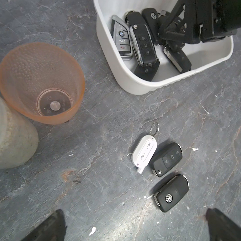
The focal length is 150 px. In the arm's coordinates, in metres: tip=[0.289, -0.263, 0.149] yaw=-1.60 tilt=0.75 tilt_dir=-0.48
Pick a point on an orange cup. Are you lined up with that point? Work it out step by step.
Orange cup: pixel (41, 83)
Spot straight below the gripper: (100, 185)
Offset right in the picture ≈ -0.085 m
Offset up in the picture ≈ 0.129 m
Picture right, in the arm's axes = (cos(yaw), sin(yaw)) = (cos(-1.60), sin(-1.60)) = (-0.029, -1.000)
Picture up, in the arm's axes = (-sin(yaw), cos(yaw)) = (1.000, -0.029)
Move = offset right × picture right + offset up × picture up = -0.085 × (-0.029, -1.000) + 0.129 × (1.000, -0.029) = (0.131, 0.081) m
Target = tip + move = (0.289, -0.263) + (0.131, 0.081) = (0.420, -0.182) m
Distance to move = √(0.131² + 0.081²) = 0.154 m
Lined up (within 0.02 m)? 0.154 ≥ 0.02, so no
